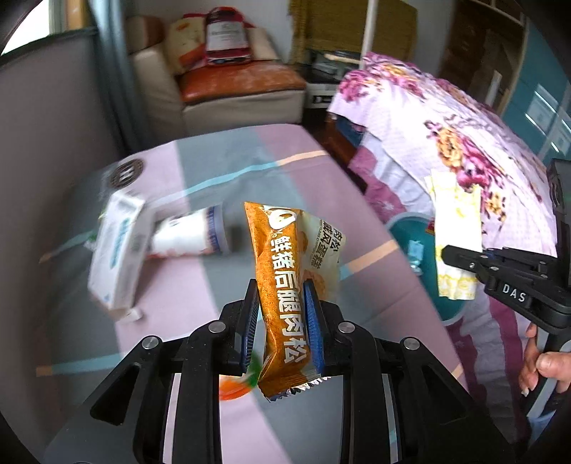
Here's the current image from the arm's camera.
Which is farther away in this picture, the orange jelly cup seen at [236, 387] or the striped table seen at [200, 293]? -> The striped table is further.
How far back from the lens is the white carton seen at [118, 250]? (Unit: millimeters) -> The depth is 189 millimeters.
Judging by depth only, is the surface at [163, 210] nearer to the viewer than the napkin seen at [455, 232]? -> nope
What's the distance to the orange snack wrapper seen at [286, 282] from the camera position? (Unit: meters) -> Roughly 0.104 meters.
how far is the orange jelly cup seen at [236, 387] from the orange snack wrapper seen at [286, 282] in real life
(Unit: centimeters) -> Just about 13.6 centimeters.
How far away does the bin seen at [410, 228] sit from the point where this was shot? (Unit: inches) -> I'd estimate 16.1 inches.
